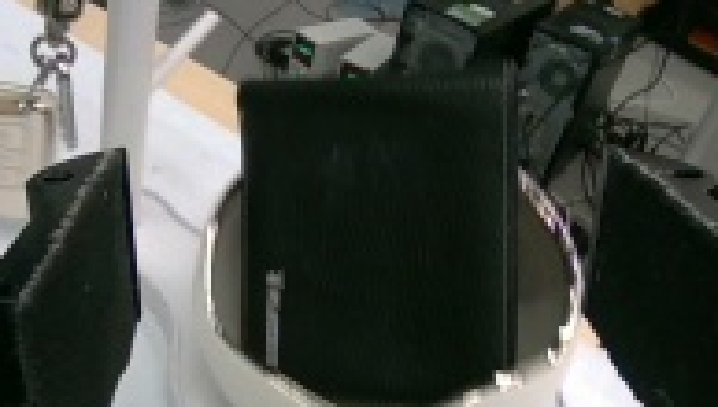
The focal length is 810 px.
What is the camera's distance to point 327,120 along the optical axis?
275 mm

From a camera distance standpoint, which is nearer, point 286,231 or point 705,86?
point 286,231

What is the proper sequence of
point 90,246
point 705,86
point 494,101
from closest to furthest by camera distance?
point 90,246 → point 494,101 → point 705,86

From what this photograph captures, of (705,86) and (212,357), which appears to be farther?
(705,86)

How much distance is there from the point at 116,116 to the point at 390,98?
13.5cm

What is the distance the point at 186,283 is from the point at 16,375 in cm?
28.3

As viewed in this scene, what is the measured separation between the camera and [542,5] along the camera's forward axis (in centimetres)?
177.6

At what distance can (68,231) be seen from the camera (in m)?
0.08

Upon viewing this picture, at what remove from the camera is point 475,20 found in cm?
159.1

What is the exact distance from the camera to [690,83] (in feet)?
8.36

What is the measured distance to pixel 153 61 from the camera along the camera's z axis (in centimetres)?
33.5

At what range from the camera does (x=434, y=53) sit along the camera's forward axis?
160.7 centimetres

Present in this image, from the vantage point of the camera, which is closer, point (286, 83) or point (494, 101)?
point (494, 101)

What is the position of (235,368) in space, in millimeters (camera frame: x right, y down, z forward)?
(-40, 53, 252)

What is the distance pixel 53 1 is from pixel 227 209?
0.11 metres

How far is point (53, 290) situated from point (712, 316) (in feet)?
0.22

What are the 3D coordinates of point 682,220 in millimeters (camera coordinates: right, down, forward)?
(36, 2, 93)

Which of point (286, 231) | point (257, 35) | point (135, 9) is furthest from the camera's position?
point (257, 35)

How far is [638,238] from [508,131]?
159mm

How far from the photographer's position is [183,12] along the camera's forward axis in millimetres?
2215

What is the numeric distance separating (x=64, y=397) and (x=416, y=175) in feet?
0.63

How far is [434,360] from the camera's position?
10.20 inches

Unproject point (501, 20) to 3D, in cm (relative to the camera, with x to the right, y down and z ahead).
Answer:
(27.7, -35.9, 163.3)
